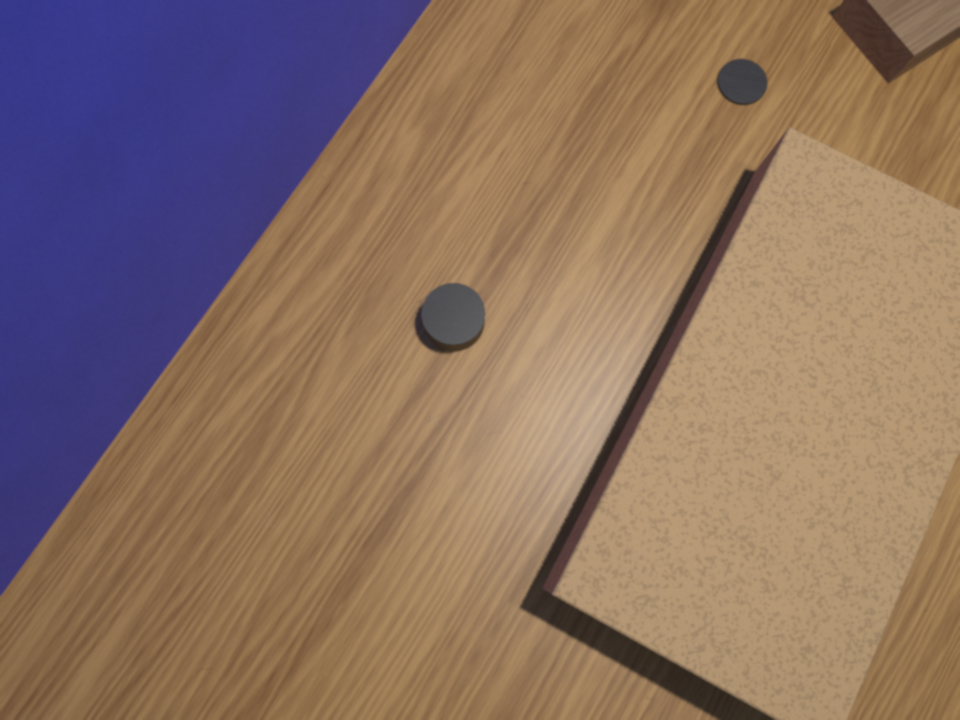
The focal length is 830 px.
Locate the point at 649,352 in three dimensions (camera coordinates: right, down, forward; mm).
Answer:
(81, -4, 399)

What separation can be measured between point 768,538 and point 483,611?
0.13 metres

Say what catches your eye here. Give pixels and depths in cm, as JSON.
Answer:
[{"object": "coin", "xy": [742, 81], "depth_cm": 42.7}]

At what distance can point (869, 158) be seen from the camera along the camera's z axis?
42.1 cm

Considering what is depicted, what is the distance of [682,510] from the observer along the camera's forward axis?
1.107ft

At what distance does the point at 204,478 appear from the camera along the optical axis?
1.260ft

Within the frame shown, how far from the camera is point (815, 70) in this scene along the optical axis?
431 millimetres

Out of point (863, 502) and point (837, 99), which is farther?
point (837, 99)

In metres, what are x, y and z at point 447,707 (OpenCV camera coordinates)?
(-0.014, 0.152, 0.364)

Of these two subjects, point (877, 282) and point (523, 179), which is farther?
point (523, 179)

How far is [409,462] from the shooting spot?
1.268 ft

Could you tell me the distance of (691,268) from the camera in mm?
408

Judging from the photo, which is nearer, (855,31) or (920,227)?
(920,227)

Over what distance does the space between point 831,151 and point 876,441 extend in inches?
5.10

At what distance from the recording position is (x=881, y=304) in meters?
0.36

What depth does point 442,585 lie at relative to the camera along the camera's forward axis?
375 mm

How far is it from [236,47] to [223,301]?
136 mm

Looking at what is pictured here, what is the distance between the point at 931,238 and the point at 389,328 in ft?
0.81
